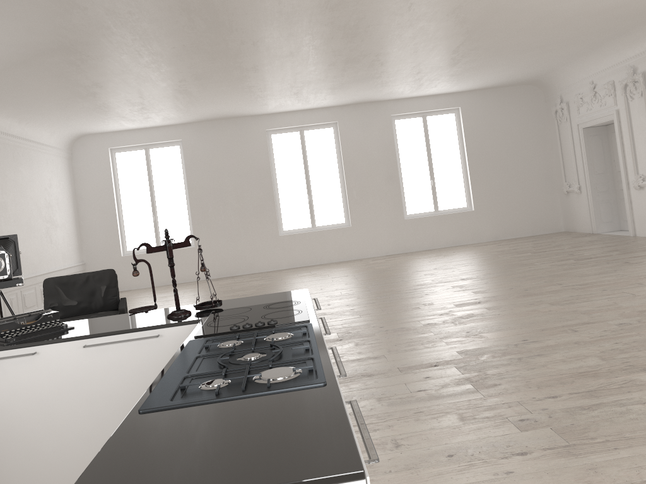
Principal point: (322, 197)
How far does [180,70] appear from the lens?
29.0ft

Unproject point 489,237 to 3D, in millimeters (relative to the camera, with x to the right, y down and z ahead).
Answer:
(4172, 1017, 13997)

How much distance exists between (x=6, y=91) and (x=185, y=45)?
3327 millimetres

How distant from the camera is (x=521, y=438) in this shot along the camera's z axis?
9.88 ft

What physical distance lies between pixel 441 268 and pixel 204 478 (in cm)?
936

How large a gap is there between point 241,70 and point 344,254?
19.5 ft

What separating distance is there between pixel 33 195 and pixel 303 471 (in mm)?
11516

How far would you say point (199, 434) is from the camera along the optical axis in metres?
1.30

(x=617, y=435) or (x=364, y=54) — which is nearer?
(x=617, y=435)

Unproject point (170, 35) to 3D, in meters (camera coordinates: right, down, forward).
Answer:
(-1.97, -2.08, 7.16)

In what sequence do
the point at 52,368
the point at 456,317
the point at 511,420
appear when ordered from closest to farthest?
the point at 52,368 → the point at 511,420 → the point at 456,317

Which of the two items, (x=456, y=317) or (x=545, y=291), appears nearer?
(x=456, y=317)

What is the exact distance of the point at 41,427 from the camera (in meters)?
2.80

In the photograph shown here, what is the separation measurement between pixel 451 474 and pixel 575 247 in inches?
352

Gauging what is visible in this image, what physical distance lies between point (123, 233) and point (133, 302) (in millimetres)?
3028

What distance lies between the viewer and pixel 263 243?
44.6ft

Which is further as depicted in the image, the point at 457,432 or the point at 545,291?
the point at 545,291

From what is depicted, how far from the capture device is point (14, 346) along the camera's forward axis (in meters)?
2.80

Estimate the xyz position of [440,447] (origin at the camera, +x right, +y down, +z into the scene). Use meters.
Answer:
(0.64, 1.36, 3.04)

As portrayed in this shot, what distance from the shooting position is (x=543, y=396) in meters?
3.55

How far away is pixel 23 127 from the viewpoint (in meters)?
10.8

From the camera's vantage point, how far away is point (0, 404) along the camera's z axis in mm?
2787

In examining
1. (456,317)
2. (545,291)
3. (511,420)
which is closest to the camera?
(511,420)
